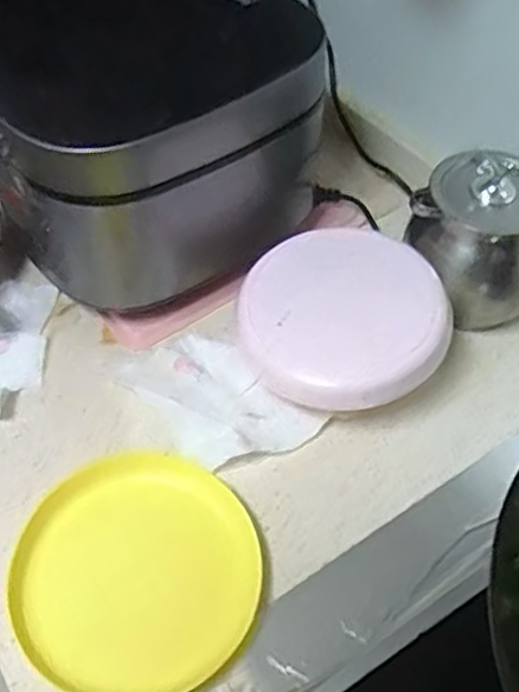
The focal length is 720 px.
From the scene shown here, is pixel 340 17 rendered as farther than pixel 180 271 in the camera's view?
Yes

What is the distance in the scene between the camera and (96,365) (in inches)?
25.73

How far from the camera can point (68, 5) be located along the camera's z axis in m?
0.74

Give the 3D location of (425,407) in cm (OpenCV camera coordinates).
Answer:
(14.6, 5.3, 64.3)

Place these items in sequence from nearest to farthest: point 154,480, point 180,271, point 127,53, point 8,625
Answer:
point 8,625 → point 154,480 → point 180,271 → point 127,53

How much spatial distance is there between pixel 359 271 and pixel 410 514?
200 millimetres

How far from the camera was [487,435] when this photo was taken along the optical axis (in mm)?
611

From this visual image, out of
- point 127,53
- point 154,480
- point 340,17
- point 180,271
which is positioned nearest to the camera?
point 154,480

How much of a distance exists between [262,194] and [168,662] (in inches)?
15.61

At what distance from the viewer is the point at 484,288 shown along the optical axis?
2.118 feet

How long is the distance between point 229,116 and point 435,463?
1.066 ft

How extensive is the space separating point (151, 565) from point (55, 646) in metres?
0.08

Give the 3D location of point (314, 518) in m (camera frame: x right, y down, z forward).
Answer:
(0.043, 0.135, 0.570)

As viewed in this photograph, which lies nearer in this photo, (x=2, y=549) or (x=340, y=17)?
(x=2, y=549)

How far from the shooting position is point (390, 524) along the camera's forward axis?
0.57m

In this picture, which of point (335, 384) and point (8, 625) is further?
point (335, 384)

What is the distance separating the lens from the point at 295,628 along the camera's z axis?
1.703ft

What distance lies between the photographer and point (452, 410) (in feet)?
2.09

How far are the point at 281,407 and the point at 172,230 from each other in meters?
0.18

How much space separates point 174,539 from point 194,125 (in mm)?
311

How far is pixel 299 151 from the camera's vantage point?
0.65 m

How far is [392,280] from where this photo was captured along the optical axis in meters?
0.60

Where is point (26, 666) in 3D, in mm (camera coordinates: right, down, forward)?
(-161, 221, 494)
